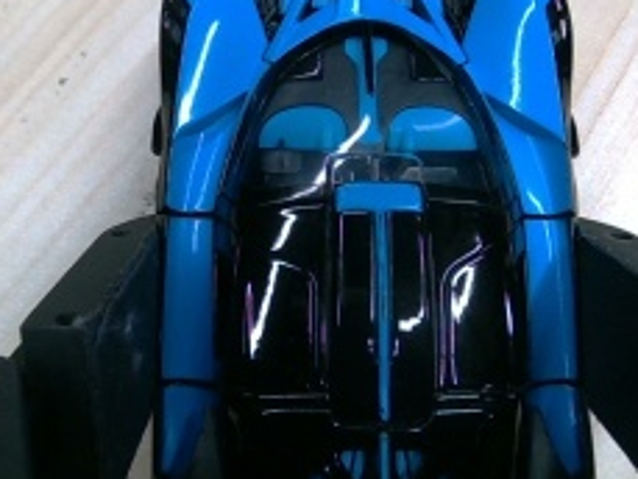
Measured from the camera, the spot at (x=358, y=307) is 7 centimetres away.
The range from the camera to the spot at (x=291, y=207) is 8 centimetres.
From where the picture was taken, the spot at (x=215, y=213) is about 8 centimetres away.
